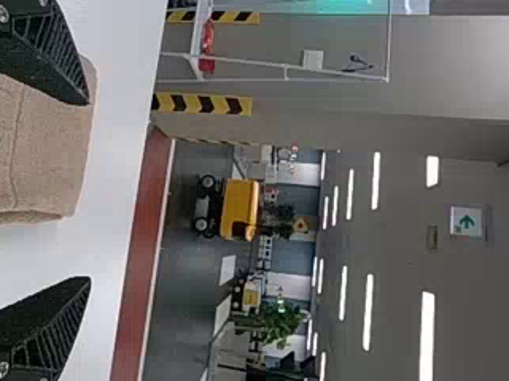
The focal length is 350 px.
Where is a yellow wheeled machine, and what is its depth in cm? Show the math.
Pixel: (226, 207)
Opposite edges: (223, 237), (229, 180)
Span in pixels = √((229 − 223)² + (237 − 180)²) = 57 px
Real span ≈ 71.8 cm
Distance = focal length × real span ÷ span in pixels = 350 × 71.8 ÷ 57 = 440.9 cm
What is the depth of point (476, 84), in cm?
206.4
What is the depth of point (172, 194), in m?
3.385
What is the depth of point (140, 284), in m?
2.776
